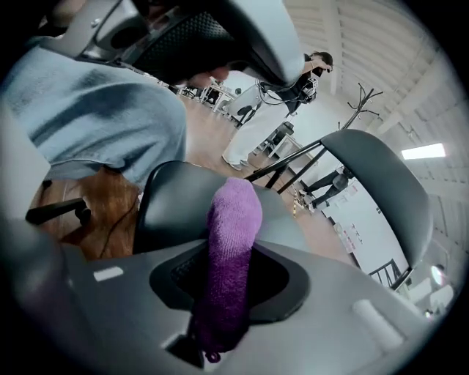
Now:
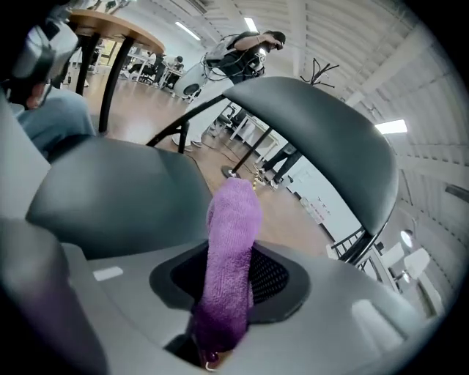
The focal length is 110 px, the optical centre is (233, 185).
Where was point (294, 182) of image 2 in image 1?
[330, 206]
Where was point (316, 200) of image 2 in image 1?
[350, 227]
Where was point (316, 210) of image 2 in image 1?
[349, 238]
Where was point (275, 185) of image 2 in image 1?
[312, 209]
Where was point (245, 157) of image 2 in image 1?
[290, 182]
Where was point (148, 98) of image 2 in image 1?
[193, 112]
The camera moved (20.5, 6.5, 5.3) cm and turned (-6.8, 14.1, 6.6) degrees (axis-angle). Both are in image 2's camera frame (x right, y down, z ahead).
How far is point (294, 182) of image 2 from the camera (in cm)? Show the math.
Match in image 1: (330, 206)
Lens distortion: too large to triangulate
Depth by eye ≈ 291.6 cm
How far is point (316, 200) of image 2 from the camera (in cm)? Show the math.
Match in image 1: (350, 227)
Lens distortion: too large to triangulate
Depth by eye ≈ 283.1 cm
